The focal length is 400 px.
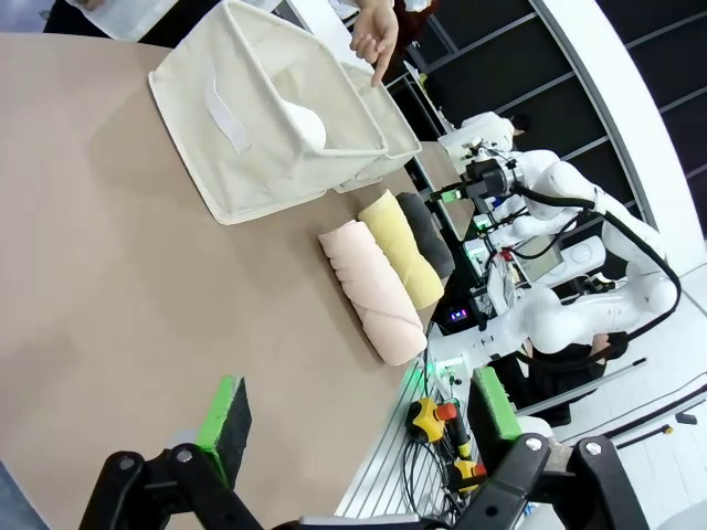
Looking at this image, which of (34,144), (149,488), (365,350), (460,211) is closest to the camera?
(149,488)

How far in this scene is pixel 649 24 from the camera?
2800 mm

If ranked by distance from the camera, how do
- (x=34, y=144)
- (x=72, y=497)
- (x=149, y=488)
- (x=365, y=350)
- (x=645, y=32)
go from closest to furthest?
1. (x=149, y=488)
2. (x=72, y=497)
3. (x=34, y=144)
4. (x=365, y=350)
5. (x=645, y=32)

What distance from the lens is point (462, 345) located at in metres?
1.084

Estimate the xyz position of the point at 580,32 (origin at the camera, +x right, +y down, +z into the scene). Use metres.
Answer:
(2.364, -2.482, 3.168)

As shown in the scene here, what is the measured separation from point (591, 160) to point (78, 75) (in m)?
4.665

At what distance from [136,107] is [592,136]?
14.953ft

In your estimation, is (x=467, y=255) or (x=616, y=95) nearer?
(x=467, y=255)

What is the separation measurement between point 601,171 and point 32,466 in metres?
4.842

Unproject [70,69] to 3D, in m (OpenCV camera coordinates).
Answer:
(-0.285, -0.204, 0.295)

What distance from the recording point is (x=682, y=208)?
332.6 cm

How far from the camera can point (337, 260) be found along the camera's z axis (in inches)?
21.69

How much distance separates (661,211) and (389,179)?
4134 millimetres

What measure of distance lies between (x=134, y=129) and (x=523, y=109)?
439.9 centimetres

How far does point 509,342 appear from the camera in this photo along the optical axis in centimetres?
102.2

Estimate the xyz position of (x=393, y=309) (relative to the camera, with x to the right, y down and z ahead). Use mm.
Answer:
(56, 53, 546)

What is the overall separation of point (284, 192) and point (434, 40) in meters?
4.393

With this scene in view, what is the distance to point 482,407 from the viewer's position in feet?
0.421

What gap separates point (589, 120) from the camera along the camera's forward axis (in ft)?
11.899

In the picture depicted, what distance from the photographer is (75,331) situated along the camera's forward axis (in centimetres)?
23.4

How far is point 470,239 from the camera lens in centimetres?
227.7

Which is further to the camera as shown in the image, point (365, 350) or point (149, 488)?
point (365, 350)

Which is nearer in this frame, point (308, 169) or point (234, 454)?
point (234, 454)
